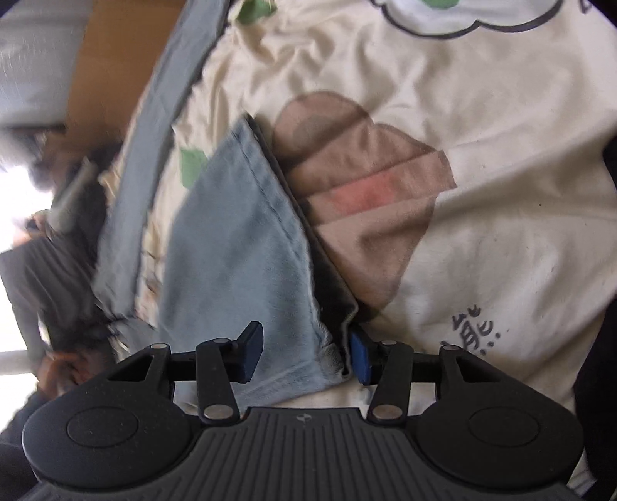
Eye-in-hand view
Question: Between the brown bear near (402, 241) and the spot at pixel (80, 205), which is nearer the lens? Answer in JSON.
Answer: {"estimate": "brown bear near (402, 241)"}

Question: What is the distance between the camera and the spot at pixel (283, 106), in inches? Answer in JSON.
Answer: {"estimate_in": 7.1}

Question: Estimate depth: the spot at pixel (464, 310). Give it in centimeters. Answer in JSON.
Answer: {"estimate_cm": 11.3}

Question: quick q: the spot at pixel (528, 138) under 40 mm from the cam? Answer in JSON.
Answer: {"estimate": false}

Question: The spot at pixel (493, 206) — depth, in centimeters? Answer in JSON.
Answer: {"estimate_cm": 9.9}

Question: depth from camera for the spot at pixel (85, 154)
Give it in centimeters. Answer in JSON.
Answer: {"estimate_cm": 74.4}

